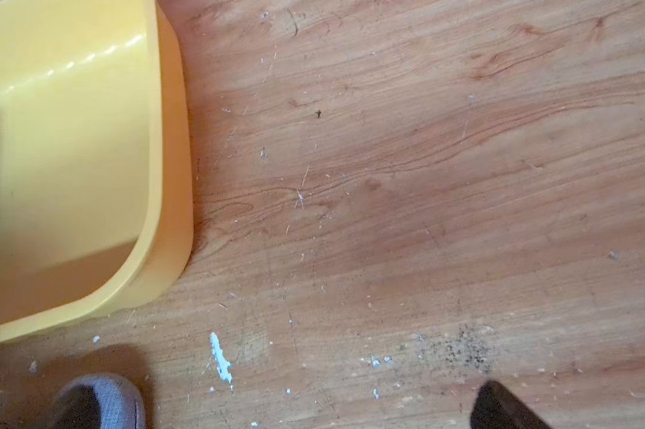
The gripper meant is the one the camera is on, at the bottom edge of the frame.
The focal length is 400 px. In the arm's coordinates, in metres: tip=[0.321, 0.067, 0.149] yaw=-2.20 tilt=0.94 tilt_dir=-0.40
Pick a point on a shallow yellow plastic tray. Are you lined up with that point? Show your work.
Shallow yellow plastic tray: at (57, 61)
Where the gripper would land if lowered straight down: (365, 392)
Offset right in the image ~ -0.255 m
Offset up in the image ~ 0.247 m
Image right, in the arm's axes = (cos(yaw), sin(yaw)) = (cos(-2.20), sin(-2.20)) = (-0.589, -0.808)
Image up, in the arm's axes = (-sin(yaw), cos(yaw)) = (0.808, -0.589)
Move = offset right * image right + offset up * image up = -0.255 * (-0.589, -0.808) + 0.247 * (0.808, -0.589) = (0.350, 0.061) m
Target = tip + move = (0.321, 0.067) + (0.350, 0.061) = (0.671, 0.128) m
Length of the move = sqrt(0.350**2 + 0.061**2) = 0.355 m
Lined up (within 0.02 m)? 0.355 >= 0.02, so no
